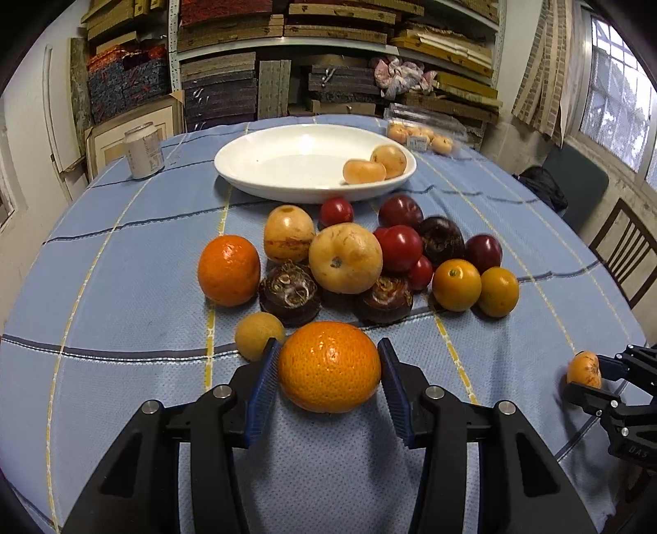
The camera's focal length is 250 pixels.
Operator: Give me the depth of the white can. Give it in m. Reply in plain English.
Robot: Along the camera's viewing axis, the white can is 0.277 m out.
Operator: What would you say the width of the large orange @ (329, 366) is, in m? Reply in plain English.
Robot: The width across the large orange @ (329, 366) works out to 0.045 m.
